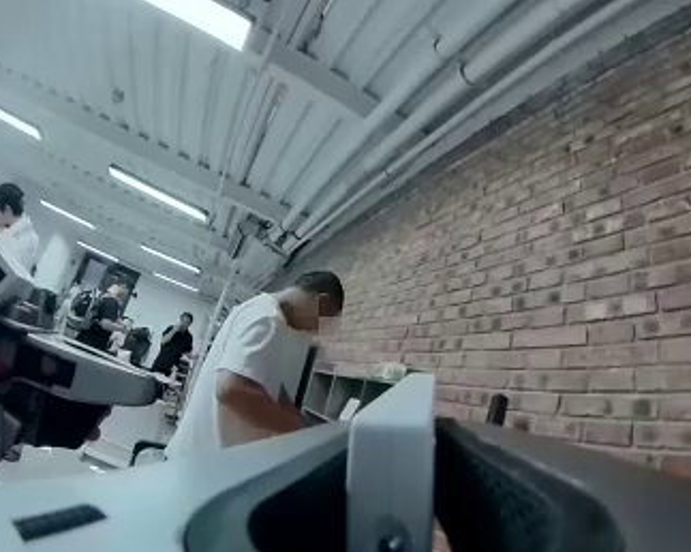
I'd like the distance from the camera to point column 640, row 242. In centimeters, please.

59.5

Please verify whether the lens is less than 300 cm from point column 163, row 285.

No.

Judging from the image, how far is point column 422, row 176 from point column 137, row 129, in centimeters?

312.4

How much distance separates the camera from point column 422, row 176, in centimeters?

188.4

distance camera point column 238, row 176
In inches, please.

136.7

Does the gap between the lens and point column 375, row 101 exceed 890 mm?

Yes.

